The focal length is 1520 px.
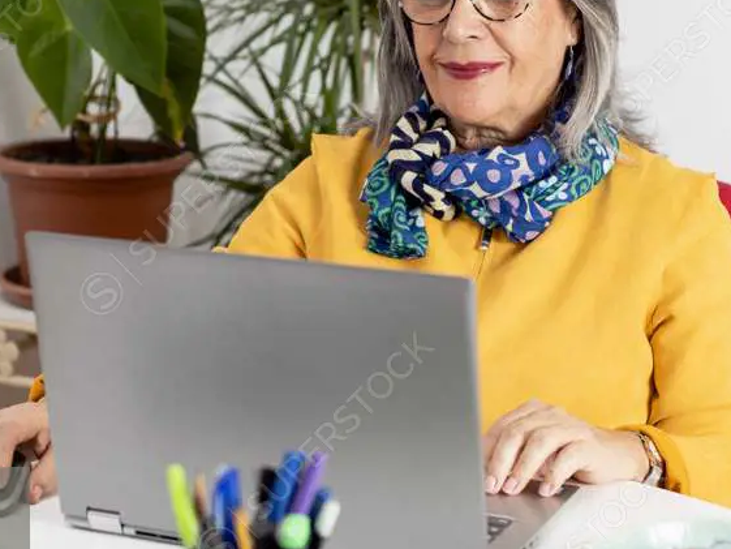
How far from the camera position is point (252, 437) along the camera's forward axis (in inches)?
47.6

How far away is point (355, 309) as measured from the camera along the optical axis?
3.72 ft

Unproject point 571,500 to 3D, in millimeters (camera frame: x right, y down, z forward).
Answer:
(197, 216, 1470)

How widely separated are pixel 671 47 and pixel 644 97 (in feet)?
0.35

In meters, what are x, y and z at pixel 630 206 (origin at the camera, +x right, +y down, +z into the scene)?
(0.32, -0.08, 1.83)

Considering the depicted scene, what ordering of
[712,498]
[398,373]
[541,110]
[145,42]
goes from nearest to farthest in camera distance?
[398,373], [712,498], [541,110], [145,42]

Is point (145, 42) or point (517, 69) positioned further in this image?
point (145, 42)

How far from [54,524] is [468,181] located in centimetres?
69

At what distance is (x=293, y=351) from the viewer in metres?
1.17

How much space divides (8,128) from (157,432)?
1.99 meters

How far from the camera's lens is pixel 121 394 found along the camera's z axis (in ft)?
4.04

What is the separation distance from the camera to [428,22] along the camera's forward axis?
1.86 m

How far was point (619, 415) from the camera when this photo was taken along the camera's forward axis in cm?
178

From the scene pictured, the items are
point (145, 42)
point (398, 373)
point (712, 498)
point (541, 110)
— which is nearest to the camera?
point (398, 373)

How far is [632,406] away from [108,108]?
4.94 feet

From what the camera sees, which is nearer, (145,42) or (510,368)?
(510,368)

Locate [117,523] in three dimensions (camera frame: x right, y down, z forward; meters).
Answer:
(-0.22, 0.22, 1.32)

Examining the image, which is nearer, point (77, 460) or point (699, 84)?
point (77, 460)

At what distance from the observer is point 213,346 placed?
1.18 metres

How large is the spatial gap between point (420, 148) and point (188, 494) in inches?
36.5

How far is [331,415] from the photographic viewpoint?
117 centimetres

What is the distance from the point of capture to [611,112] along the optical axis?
6.42ft

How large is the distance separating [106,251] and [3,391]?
2020mm
